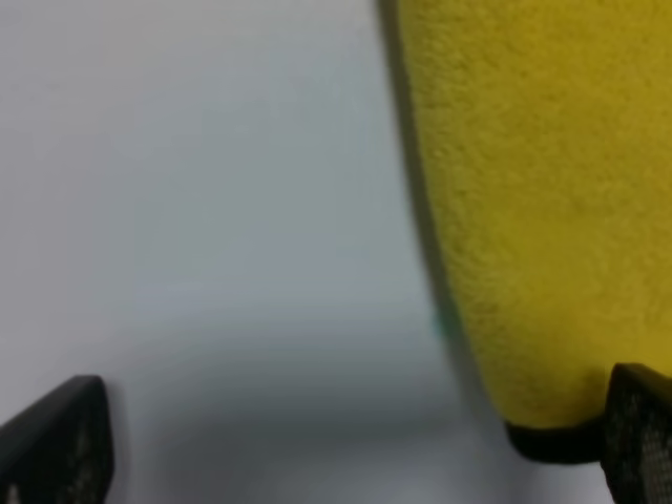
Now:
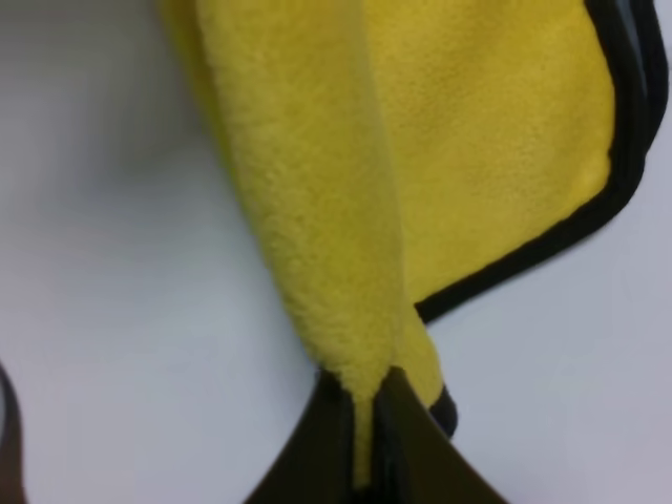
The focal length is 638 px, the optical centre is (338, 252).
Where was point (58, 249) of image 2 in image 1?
out of view
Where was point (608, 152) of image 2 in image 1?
out of view
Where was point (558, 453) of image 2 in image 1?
out of view
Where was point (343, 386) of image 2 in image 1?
on the gripper
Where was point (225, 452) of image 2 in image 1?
out of view
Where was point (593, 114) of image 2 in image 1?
out of view
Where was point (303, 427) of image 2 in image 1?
on the gripper
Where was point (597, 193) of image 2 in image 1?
out of view
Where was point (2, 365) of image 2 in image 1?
out of view
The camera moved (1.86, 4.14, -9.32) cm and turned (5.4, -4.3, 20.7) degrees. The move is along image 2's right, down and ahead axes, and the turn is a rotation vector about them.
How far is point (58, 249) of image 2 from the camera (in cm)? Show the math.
In image 1: out of view, so can't triangulate
Depth by eye ≈ 22.0 cm
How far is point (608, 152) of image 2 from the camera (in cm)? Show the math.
In image 1: out of view, so can't triangulate
Depth by eye ≈ 23.2 cm
